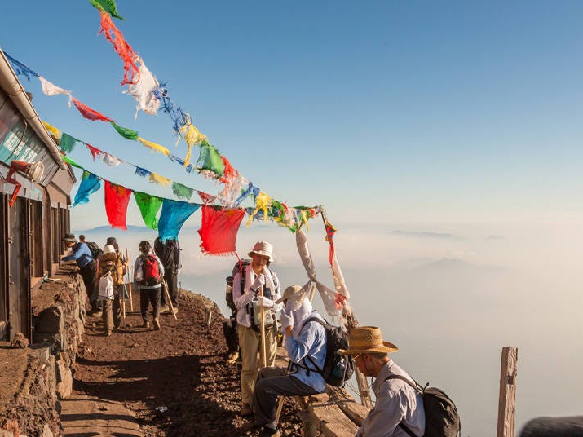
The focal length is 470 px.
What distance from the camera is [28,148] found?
245 inches

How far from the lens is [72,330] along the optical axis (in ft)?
28.2

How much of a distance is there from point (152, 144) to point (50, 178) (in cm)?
320

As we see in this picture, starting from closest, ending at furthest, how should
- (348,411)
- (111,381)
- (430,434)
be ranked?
(430,434) → (348,411) → (111,381)

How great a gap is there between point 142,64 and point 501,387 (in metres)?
5.95

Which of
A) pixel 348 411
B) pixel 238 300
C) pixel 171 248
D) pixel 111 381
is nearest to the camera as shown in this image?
pixel 348 411

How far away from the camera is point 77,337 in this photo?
956 centimetres

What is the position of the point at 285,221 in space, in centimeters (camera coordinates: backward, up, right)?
(-905, -6, -11)

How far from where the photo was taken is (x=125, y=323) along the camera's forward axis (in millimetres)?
12005

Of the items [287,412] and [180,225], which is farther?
[180,225]

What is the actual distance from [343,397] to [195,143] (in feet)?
14.0

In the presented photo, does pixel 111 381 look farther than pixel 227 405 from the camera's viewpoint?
Yes

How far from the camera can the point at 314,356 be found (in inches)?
202

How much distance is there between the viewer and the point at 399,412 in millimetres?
3477

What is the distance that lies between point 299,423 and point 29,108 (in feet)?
16.2

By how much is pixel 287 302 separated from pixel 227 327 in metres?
3.67

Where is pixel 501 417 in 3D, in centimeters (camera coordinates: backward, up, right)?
(-564, -237, 251)

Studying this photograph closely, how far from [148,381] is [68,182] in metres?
10.5

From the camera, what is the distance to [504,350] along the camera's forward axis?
229 inches

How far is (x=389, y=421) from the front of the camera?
3500 millimetres

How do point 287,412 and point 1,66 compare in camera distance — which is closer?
point 1,66

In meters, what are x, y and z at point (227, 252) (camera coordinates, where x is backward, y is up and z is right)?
(-8.34, -0.60, -1.14)

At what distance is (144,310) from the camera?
11.1 meters
